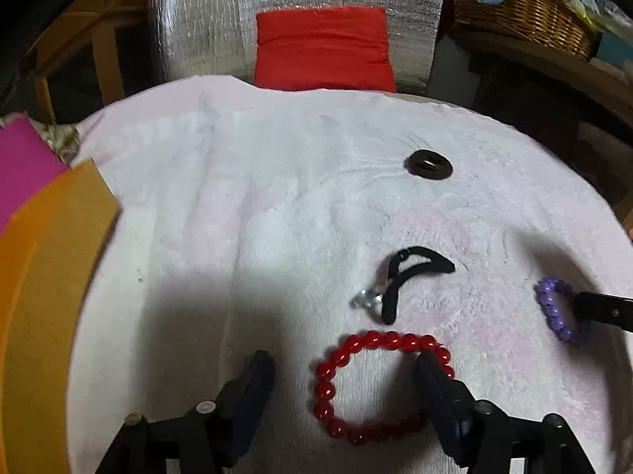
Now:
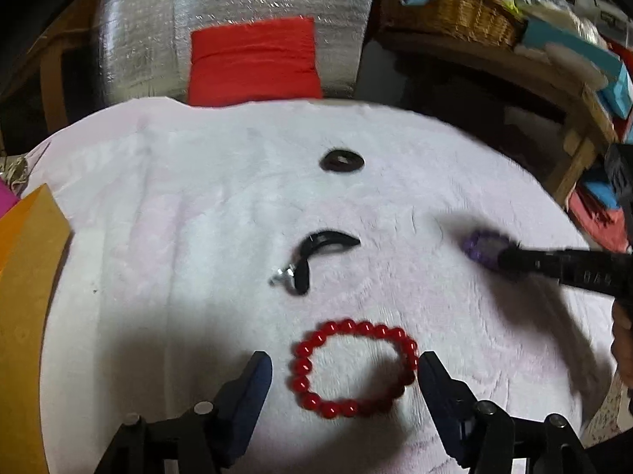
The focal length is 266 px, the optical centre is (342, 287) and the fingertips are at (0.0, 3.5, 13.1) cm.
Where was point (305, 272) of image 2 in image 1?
[393, 298]
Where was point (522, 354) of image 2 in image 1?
[588, 410]
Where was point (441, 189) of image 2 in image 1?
[526, 208]
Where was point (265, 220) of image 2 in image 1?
[347, 224]
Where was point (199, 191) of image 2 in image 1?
[269, 180]
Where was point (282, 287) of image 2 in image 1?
[364, 311]
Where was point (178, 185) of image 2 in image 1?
[244, 170]
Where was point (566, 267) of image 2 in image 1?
out of view
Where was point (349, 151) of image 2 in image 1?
[435, 153]
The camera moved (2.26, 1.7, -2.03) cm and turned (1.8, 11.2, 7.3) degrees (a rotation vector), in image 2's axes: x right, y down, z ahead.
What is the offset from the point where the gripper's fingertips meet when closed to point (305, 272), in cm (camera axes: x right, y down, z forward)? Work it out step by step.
In image 1: (393, 298)
Lens distortion: small
With the camera's turn undone = (393, 298) rotated by (-1.8, -11.2, -7.3) degrees = (342, 303)
Parallax in x = 342 - 305 = 37 px
Pixels from centre = 342 - 342 = 0 px
Depth = (focal length · move right - pixels from centre · move ahead) / parallax = (266 · 2.26 - 0 · (-2.03)) / 37 = (601.16 - 0) / 37 = 601.16 / 37 = 16.2 cm
Right of the camera = (x - centre x) · depth / focal length = (305 - 342) · 16.2 / 266 = -2.3 cm
Down from the camera = (y - centre y) · depth / focal length = (272 - 287) · 16.2 / 266 = -0.9 cm
Offset = (right, down, depth) - fingertips = (-2.3, -0.9, 16.2) - (0.0, 3.5, 13.1) = (-2.3, -4.4, 3.1) cm
Between the fingers? no
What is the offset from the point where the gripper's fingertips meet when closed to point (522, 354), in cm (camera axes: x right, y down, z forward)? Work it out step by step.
In image 1: (588, 410)
Lens distortion: too large to triangulate
Depth by eye ≈ 15.2 cm
Right of the camera ≈ 12.8 cm
Down from the camera ≈ 4.7 cm
Offset = (right, down, depth) - fingertips = (12.8, 4.7, 15.2) - (0.0, 3.5, 13.1) = (12.8, 1.2, 2.1) cm
Between the fingers? no
